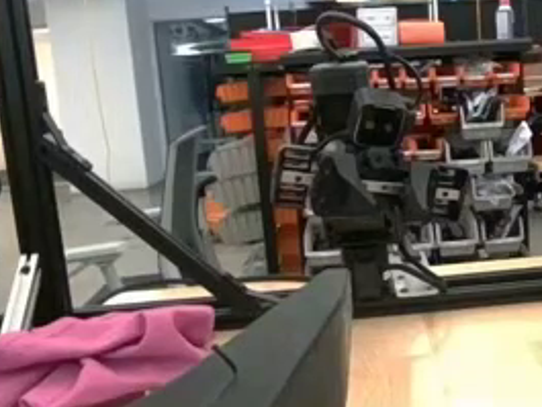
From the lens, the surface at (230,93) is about 2.90 m away.
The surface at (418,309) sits 0.75 m from the camera.
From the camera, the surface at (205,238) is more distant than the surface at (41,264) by 1.74 m.
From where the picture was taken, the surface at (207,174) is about 2.79 m away.
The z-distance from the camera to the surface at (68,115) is 5.67 m.
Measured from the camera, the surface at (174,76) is 5.65 m away.
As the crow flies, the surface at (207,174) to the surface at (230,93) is 0.38 m.
